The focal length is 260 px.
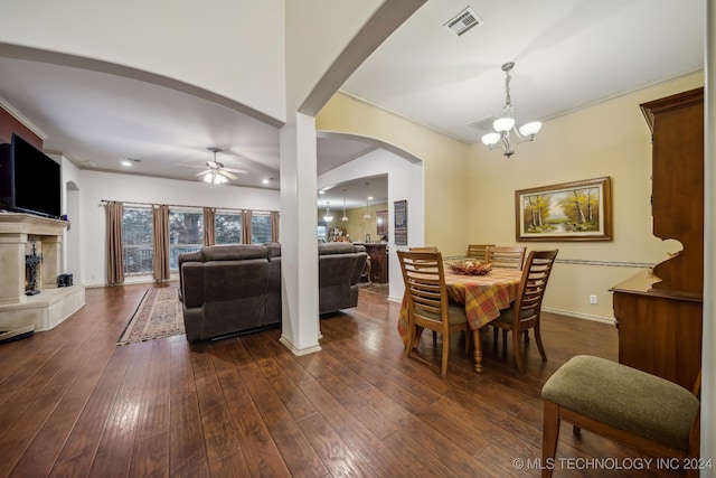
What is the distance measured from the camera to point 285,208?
8.66 ft

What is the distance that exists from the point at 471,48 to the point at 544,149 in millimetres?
2228

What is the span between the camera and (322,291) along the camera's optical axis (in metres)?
3.44

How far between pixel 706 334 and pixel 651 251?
3.47m

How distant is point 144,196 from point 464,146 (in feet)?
24.8

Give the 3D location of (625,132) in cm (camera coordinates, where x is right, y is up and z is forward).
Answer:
(323, 128, 313)

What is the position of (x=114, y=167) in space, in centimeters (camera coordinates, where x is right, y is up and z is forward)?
(-557, 164, 596)

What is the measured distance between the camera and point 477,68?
272cm

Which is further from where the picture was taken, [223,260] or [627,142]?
[627,142]

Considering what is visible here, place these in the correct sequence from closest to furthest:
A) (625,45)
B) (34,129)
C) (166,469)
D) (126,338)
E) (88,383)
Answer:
(166,469) < (88,383) < (625,45) < (126,338) < (34,129)

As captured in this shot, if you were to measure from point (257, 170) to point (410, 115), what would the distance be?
4098 millimetres

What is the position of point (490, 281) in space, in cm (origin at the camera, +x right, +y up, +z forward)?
(110, -35, 217)

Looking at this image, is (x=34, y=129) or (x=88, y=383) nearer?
(x=88, y=383)

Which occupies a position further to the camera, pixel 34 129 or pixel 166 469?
pixel 34 129

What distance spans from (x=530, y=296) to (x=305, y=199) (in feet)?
6.96

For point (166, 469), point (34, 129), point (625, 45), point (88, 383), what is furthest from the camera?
point (34, 129)

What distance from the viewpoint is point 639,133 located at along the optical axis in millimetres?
3049

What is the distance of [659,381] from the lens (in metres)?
1.05

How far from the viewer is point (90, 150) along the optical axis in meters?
4.86

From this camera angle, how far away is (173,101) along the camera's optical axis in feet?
10.3

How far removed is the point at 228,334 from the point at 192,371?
82cm

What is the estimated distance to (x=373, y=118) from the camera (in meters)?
3.42

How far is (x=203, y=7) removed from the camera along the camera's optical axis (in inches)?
83.2
